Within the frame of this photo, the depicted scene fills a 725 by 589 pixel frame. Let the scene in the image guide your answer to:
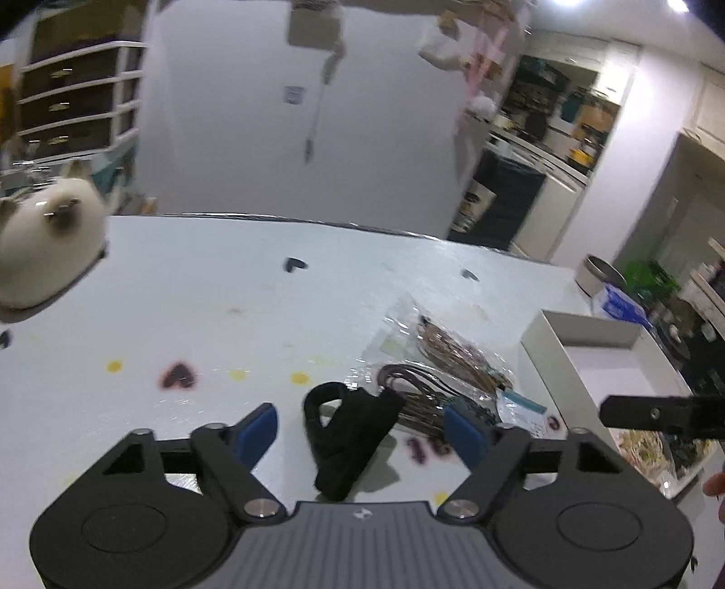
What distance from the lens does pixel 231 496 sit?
64 mm

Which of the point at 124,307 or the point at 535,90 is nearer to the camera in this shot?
the point at 124,307

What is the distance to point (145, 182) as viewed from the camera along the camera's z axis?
33.37 inches

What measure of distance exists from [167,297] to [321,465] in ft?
0.749

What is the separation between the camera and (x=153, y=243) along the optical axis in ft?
1.163

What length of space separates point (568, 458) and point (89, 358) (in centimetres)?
32.8

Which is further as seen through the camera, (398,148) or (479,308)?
(398,148)

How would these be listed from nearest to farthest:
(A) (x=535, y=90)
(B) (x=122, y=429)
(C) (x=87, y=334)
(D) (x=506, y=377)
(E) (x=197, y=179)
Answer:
(B) (x=122, y=429) < (C) (x=87, y=334) < (D) (x=506, y=377) < (E) (x=197, y=179) < (A) (x=535, y=90)

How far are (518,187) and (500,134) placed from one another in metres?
1.586

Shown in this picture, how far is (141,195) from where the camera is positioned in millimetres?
853

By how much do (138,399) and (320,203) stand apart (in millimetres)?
976

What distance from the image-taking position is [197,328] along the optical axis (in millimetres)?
284

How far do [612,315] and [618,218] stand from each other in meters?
1.464

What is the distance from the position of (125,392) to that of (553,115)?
3.348m

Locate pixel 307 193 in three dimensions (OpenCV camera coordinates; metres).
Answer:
(-0.178, -0.452, 1.034)

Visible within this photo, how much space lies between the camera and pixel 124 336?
0.252 m

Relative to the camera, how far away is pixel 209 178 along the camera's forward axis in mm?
915

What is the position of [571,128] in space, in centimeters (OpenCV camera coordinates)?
(174.1, -168.4, 202.6)

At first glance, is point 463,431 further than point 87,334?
No

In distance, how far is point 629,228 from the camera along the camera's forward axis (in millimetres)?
1341

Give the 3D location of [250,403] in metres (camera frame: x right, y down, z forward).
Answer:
(-0.086, 0.056, 0.248)

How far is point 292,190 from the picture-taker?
101.5 centimetres

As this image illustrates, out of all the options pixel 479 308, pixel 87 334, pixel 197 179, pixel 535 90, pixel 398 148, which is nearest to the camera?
pixel 87 334
